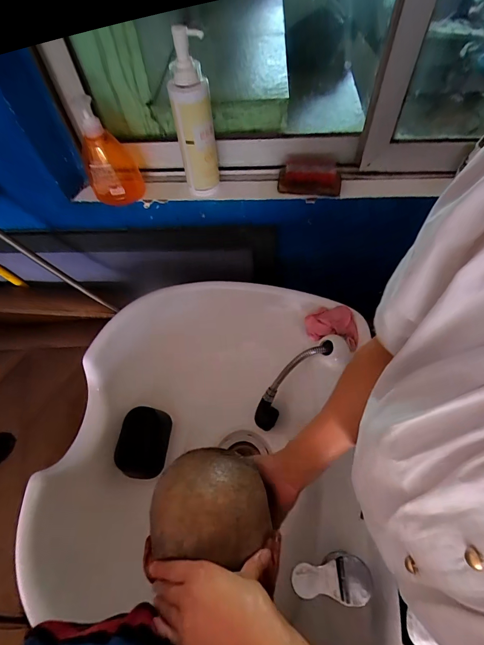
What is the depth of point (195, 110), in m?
0.523
